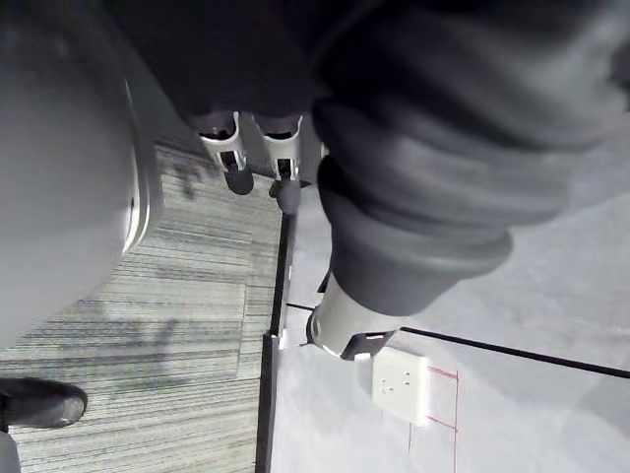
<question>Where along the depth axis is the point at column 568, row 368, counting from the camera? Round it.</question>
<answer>26 centimeters</answer>
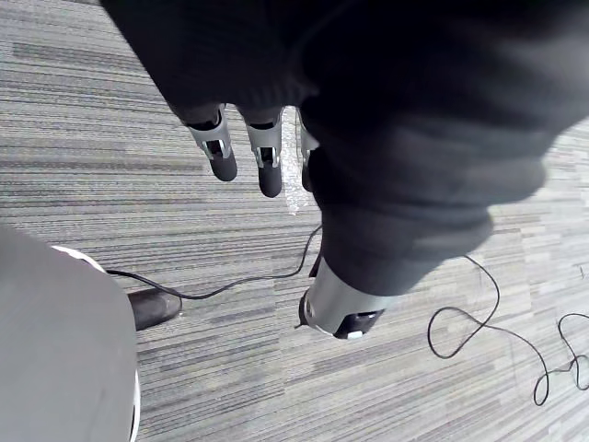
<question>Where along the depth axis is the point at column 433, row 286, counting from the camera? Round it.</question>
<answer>89 centimeters</answer>
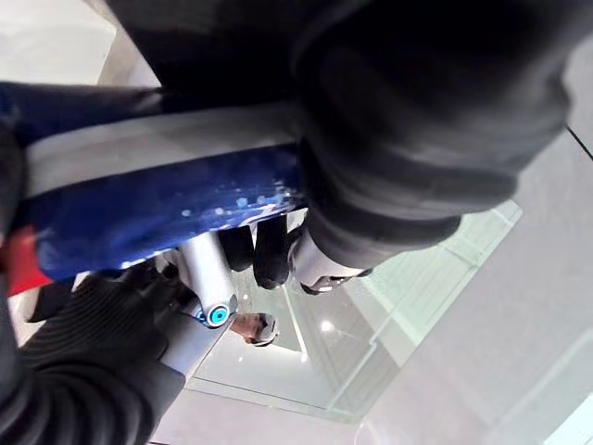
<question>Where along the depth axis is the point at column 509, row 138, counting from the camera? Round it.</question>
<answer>5 centimeters</answer>
